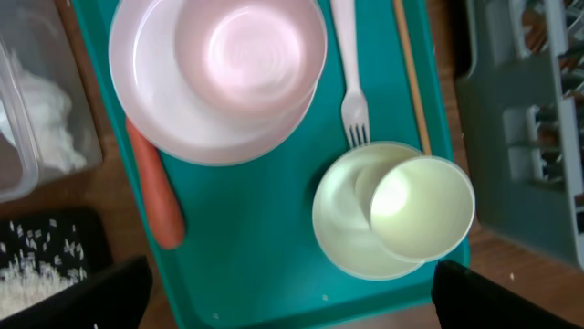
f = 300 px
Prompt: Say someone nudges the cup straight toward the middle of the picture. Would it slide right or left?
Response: left

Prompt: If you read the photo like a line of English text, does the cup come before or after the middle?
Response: after

